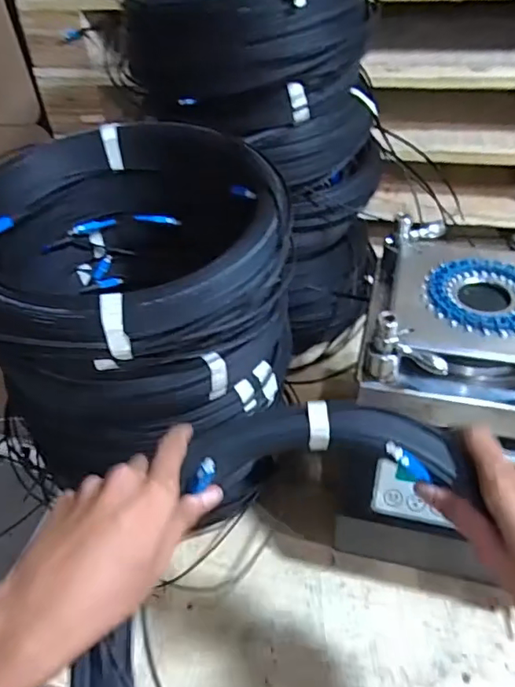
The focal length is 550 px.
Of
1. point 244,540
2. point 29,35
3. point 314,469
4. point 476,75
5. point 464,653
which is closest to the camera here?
point 464,653

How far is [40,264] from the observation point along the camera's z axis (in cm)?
62.7

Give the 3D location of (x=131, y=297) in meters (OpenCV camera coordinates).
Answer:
(-0.095, -0.035, 0.410)

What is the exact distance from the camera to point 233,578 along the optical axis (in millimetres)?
614

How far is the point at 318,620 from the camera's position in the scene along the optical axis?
0.580 metres

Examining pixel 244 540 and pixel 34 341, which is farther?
pixel 244 540

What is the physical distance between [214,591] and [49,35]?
3.293 feet

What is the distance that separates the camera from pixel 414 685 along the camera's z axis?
53.2 centimetres

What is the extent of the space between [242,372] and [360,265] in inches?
15.28

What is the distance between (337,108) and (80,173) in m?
0.337

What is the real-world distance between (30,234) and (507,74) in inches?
29.60

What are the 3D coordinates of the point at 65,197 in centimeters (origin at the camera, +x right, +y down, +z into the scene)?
(-21.4, -16.1, 61.0)

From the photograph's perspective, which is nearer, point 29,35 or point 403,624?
point 403,624

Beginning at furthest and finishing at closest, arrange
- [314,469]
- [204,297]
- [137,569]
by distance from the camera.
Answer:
[314,469], [204,297], [137,569]

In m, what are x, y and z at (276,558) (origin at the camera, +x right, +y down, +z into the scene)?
(0.022, 0.248, 0.620)

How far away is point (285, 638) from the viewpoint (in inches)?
22.26

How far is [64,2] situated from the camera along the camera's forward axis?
96.5cm

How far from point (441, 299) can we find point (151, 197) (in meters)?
0.367

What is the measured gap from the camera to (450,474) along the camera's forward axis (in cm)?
37.7

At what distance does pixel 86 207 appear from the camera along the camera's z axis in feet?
2.083

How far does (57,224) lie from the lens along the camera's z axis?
618mm

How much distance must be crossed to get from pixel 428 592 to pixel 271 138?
564 mm

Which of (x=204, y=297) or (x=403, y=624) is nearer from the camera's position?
(x=204, y=297)
